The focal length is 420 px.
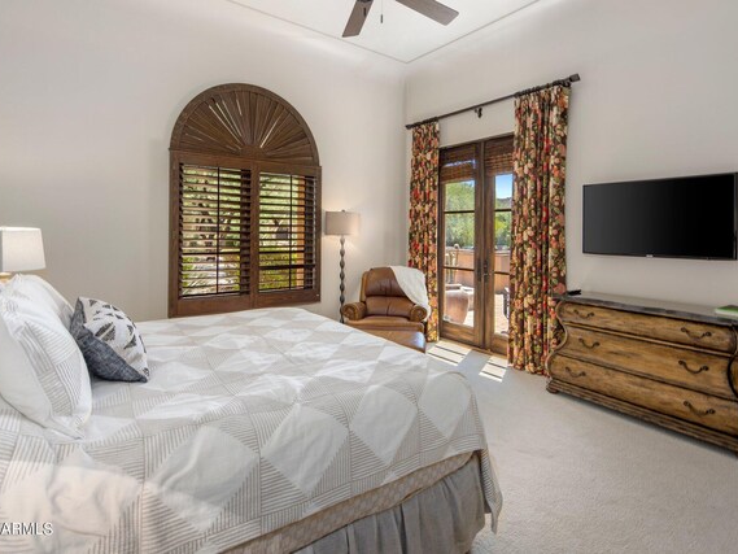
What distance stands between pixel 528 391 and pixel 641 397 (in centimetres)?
85

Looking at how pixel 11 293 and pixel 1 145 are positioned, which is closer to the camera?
pixel 11 293

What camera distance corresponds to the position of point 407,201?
5505 millimetres

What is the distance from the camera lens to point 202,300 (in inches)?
157

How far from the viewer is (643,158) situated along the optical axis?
10.8 feet

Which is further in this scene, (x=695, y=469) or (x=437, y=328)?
(x=437, y=328)

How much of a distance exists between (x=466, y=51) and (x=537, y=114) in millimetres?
1326

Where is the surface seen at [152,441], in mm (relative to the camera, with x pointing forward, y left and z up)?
(1165, 599, -456)

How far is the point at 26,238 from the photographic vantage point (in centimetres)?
272

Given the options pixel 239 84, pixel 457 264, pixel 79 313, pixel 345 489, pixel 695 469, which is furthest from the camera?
pixel 457 264

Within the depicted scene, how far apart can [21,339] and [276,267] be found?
3.22 metres

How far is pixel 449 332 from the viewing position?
5178mm

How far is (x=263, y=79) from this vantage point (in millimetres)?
4274

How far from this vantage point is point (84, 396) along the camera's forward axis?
133cm

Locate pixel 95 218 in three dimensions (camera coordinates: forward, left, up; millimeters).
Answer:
(3498, 2267, 483)

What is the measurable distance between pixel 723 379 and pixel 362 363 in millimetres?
2350

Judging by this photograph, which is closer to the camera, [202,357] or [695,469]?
[202,357]

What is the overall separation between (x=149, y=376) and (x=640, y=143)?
3.76m

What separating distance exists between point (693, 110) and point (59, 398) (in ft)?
13.3

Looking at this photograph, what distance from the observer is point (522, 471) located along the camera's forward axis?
2374 mm

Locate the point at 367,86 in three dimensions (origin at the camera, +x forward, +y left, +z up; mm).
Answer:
(5075, 14, 2314)

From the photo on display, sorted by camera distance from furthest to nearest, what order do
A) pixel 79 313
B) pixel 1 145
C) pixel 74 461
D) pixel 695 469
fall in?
pixel 1 145 > pixel 695 469 > pixel 79 313 > pixel 74 461

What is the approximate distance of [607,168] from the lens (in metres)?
3.53
